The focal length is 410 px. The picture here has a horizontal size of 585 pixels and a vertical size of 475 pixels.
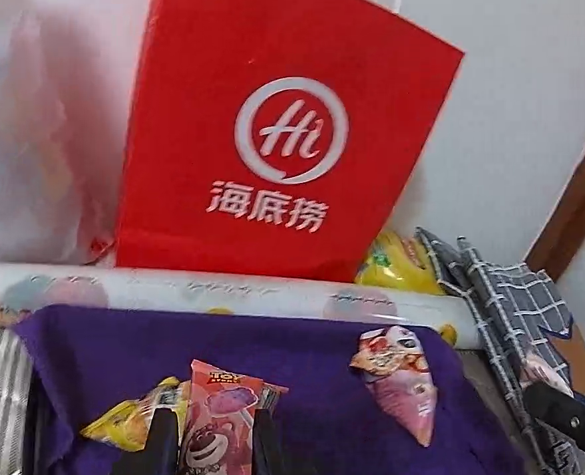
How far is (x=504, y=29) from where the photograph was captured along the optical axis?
415 millimetres

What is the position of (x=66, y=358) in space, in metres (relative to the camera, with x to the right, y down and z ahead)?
(-0.130, 0.068, 0.204)

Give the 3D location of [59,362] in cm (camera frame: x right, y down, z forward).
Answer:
(-12.9, 6.7, 19.4)

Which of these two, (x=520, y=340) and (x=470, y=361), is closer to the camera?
(x=520, y=340)

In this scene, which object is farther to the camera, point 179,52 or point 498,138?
point 498,138

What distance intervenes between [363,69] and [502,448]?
29.9 cm

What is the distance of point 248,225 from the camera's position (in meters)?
0.330

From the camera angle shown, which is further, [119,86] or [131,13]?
[119,86]

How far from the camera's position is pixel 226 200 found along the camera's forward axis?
1.029 feet

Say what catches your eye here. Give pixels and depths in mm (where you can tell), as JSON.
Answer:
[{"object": "rolled printed sheet", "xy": [152, 291], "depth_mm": 259}, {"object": "yellow snack", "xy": [127, 424], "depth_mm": 182}, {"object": "purple cloth", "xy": [305, 453]}, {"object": "red paper bag", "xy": [285, 120], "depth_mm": 293}, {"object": "pink cone-shaped snack", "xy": [404, 388], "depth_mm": 283}]

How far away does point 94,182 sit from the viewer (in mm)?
361

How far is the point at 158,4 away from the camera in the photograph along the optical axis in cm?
22.3

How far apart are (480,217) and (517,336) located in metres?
0.251

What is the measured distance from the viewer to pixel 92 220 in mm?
329

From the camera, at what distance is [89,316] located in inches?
8.91

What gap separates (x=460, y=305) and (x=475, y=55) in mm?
296

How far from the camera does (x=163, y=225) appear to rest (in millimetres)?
308

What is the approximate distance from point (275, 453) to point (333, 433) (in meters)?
0.192
